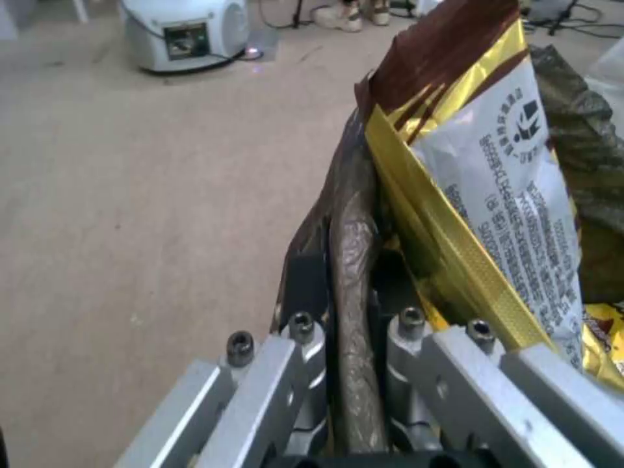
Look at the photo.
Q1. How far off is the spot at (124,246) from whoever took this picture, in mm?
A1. About 725 mm from the camera.

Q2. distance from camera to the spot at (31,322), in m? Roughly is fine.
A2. That's 0.61 m.

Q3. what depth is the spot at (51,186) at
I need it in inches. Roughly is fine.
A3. Roughly 34 in from the viewpoint.

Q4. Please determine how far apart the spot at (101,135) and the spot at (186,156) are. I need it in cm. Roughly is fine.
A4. About 32 cm, straight-line.

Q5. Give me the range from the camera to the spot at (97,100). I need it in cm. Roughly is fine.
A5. 115 cm or so.

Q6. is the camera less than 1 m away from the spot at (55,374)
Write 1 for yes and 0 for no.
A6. 1

